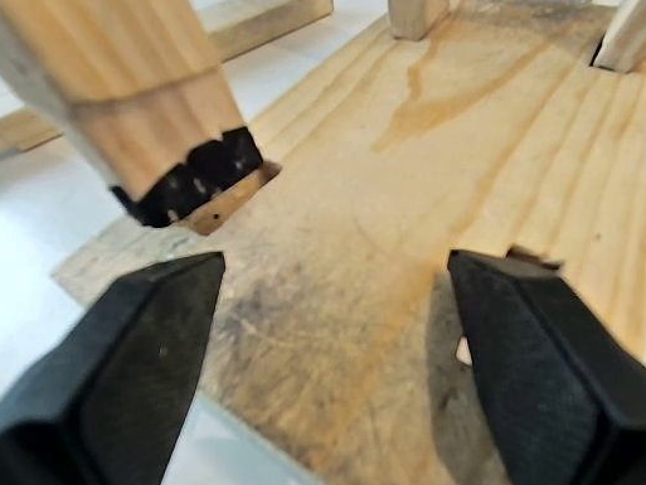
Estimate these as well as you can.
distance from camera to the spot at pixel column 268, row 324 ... 3.8 inches.
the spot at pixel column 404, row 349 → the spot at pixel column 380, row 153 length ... 2.9 inches.
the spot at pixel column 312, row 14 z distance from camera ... 10.0 inches.
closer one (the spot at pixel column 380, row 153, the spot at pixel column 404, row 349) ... The spot at pixel column 404, row 349.
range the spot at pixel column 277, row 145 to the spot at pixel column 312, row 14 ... 6.2 inches.
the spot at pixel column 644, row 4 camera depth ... 5.6 inches.
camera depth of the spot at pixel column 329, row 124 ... 5.9 inches.
